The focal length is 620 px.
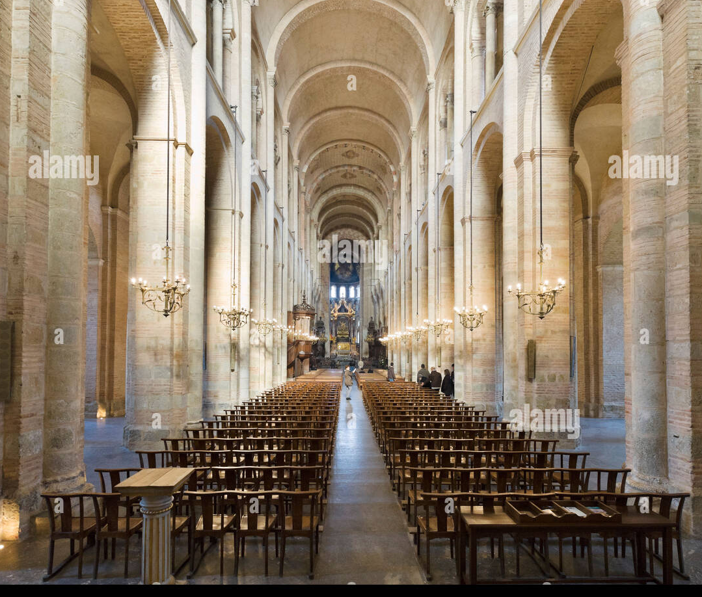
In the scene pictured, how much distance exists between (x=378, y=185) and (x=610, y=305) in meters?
35.8

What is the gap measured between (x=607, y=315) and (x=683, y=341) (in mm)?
13170

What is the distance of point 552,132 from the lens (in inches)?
525

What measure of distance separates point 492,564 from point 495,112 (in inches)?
526

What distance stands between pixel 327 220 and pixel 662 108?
60763 millimetres

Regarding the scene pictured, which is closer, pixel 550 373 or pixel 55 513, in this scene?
pixel 55 513

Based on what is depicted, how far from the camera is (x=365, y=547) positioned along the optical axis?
6450mm

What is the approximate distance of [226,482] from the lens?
22.6 ft

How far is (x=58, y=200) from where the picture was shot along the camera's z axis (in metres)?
7.37

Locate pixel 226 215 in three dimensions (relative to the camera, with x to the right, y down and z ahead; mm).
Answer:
(-3791, -2521, 18702)

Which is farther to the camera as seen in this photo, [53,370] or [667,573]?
[53,370]

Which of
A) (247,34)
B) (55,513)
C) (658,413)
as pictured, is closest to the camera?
(55,513)

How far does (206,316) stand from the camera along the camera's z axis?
728 inches

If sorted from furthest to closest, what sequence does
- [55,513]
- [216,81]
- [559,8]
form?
[216,81] > [559,8] > [55,513]

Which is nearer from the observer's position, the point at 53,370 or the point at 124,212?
the point at 53,370

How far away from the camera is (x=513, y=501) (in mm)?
5517

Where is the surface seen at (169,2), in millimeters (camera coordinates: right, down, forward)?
(-3624, -5918, 12199)

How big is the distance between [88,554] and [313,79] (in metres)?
31.2

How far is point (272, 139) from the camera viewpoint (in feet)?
89.1

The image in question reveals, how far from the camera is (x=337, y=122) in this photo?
4190 centimetres

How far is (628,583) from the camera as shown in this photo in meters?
5.13

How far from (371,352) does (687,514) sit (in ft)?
155

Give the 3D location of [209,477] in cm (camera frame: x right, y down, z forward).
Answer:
(-184, 232, 809)
